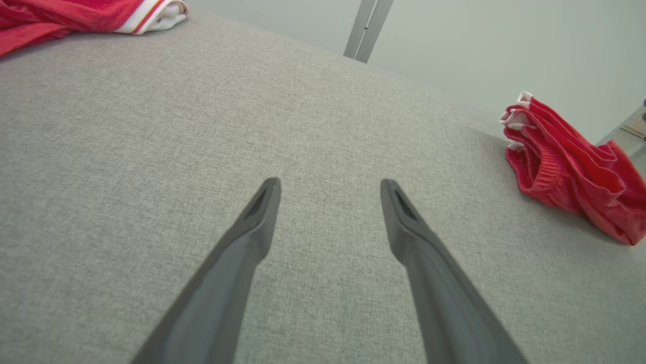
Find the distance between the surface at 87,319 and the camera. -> 0.115 m
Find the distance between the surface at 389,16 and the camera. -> 0.637 m
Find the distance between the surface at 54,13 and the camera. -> 0.205 m
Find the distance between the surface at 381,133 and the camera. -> 0.254 m
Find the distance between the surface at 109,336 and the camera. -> 0.114 m
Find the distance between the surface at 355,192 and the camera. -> 0.196 m
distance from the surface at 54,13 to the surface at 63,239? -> 0.230 m
